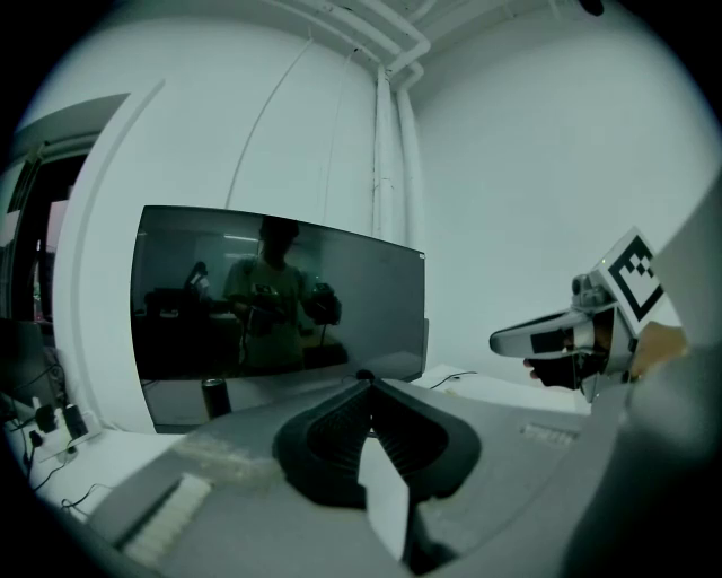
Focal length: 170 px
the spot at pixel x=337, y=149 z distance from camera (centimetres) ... 56.7
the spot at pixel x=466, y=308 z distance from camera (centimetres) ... 71.7
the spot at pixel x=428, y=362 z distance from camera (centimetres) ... 84.3
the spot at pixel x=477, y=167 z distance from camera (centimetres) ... 64.9
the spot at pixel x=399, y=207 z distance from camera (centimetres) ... 76.1
